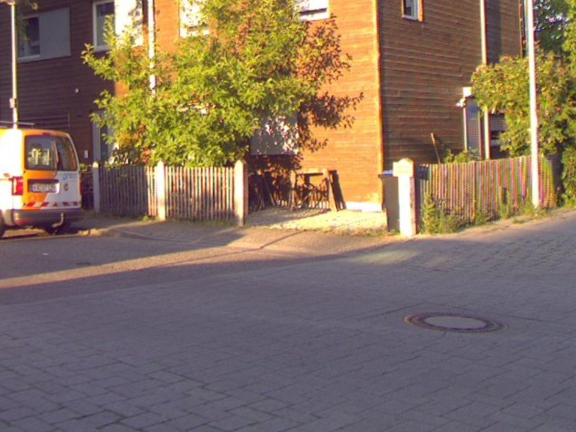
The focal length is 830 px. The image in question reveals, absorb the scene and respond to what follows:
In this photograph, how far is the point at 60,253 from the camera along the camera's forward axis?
35.2ft

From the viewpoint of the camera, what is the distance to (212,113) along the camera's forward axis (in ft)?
51.7

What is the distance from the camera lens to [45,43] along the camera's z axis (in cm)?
2233

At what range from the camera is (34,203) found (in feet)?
42.1

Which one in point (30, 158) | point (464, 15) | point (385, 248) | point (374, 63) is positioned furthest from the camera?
point (464, 15)

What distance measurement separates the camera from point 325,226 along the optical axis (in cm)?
1353

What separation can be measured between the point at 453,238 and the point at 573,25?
20634mm

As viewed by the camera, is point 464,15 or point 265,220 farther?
point 464,15

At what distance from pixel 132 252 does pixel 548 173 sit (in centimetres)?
911

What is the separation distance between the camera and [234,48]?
17318mm

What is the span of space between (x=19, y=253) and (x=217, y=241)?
122 inches

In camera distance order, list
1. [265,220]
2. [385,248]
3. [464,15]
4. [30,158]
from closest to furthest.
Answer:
1. [385,248]
2. [30,158]
3. [265,220]
4. [464,15]

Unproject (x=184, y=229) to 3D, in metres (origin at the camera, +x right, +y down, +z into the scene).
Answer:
(-1.69, 0.24, 13.68)

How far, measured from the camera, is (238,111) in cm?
1560

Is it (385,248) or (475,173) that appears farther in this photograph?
(475,173)

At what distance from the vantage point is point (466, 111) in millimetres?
20591

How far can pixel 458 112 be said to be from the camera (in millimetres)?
20339

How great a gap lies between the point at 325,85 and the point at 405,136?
192 centimetres

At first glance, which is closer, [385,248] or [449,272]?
[449,272]

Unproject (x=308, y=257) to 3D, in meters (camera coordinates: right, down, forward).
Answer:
(0.21, 0.48, 10.68)

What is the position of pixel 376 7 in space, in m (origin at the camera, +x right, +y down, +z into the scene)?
(1.73, -3.99, 17.01)

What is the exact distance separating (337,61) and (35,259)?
9.31m

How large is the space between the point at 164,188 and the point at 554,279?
7.73 meters
